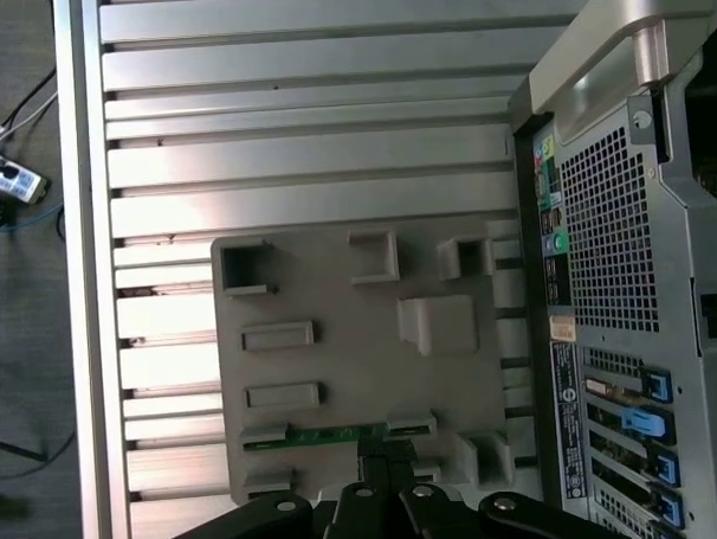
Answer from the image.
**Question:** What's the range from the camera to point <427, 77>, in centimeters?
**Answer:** around 39cm

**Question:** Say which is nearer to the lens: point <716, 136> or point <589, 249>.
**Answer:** point <589, 249>

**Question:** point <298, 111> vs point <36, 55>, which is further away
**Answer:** point <36, 55>

